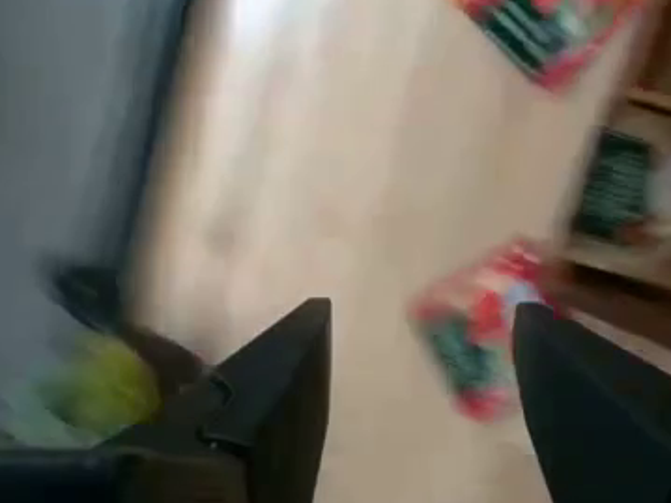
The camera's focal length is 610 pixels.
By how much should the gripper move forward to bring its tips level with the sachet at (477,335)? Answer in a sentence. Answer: The sachet at (477,335) lies ahead of the gripper tips, along the gripper axis, by 17.4cm.
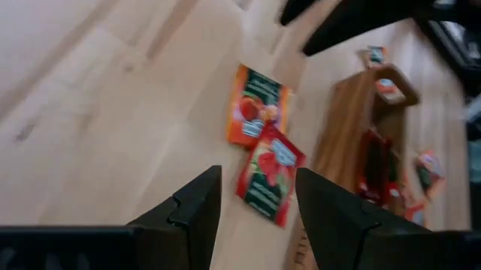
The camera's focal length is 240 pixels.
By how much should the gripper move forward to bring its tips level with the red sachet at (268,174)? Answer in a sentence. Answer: The red sachet at (268,174) lies ahead of the gripper tips, along the gripper axis, by 9.4cm.
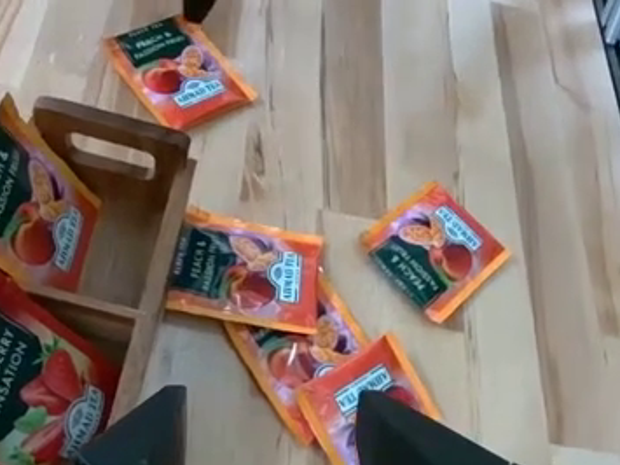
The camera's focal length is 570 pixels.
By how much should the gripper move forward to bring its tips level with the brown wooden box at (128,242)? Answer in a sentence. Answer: The brown wooden box at (128,242) lies ahead of the gripper tips, along the gripper axis, by 18.9cm.
